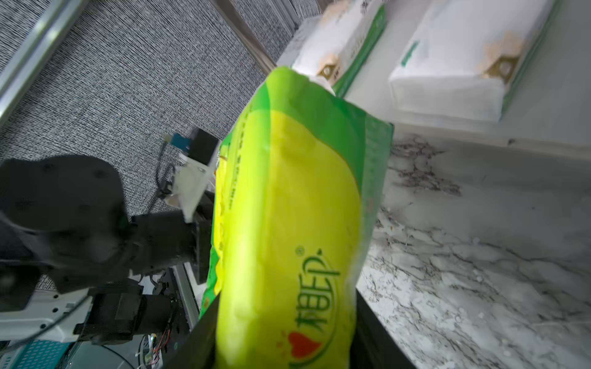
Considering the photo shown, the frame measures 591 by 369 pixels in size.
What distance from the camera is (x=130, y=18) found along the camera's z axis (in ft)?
1.581

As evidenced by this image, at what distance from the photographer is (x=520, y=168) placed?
211 millimetres

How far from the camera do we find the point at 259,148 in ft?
0.199

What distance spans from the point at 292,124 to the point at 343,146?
0.057ft

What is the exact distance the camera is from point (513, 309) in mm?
178

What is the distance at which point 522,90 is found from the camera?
18.0 cm

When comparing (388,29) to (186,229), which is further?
(388,29)

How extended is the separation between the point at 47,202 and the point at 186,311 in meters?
0.366

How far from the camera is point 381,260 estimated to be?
0.827 ft

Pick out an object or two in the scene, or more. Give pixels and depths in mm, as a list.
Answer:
- box (287, 207): 58 mm

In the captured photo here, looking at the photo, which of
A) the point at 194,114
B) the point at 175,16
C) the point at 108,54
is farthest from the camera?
the point at 194,114

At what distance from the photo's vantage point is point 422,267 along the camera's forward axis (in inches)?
8.89

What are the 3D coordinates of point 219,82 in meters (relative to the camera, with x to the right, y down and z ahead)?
(-0.214, -0.286, 0.655)

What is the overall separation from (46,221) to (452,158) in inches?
14.58

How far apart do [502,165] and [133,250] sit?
14.67 inches

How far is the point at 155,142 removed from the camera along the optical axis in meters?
0.598

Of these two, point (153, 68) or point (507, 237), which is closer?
point (507, 237)

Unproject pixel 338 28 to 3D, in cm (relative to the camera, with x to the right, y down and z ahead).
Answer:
(7.1, -19.7, 29.0)
